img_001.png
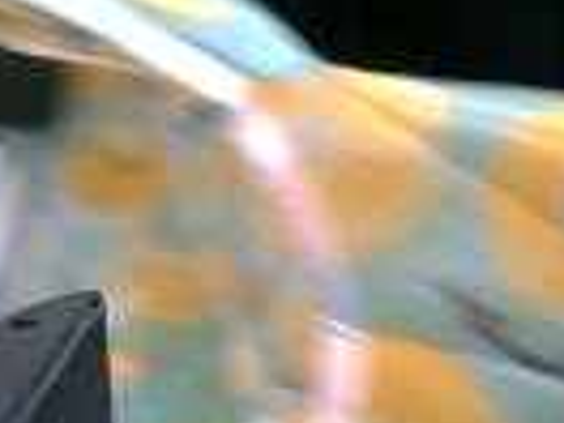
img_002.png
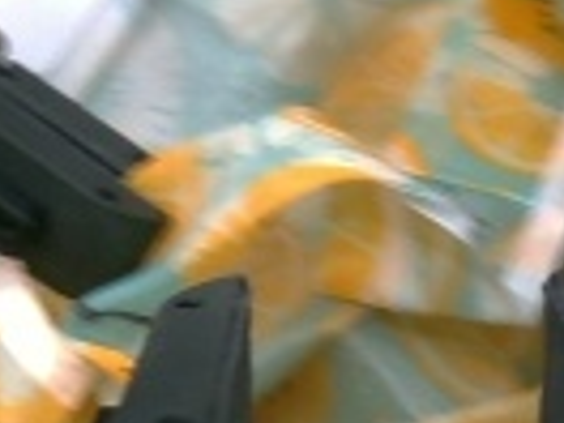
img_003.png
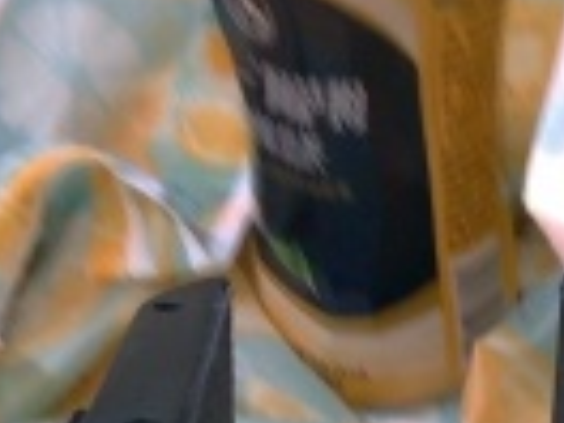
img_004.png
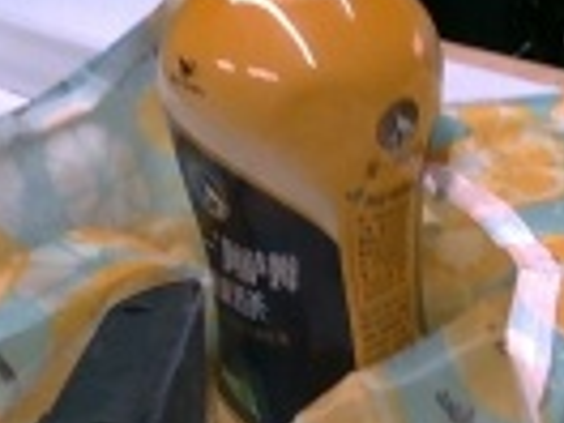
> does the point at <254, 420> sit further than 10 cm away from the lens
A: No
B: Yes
B
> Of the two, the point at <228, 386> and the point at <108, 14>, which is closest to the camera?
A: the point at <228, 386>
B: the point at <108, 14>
A
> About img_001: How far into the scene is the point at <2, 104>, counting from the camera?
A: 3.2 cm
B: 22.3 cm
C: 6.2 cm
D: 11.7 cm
B
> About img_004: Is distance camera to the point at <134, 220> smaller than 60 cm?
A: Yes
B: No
A
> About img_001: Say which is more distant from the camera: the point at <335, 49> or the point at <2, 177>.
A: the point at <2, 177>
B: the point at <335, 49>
B
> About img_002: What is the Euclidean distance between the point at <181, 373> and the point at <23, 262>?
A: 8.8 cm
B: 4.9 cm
A
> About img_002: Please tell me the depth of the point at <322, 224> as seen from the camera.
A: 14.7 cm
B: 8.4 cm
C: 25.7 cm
A
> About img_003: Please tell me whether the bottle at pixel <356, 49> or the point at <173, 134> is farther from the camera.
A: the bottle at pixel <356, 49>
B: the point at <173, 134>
B
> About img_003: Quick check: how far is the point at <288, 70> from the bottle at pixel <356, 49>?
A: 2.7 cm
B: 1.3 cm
B
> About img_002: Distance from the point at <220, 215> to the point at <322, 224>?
1.7 cm
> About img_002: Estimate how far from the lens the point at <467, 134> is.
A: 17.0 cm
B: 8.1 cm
A
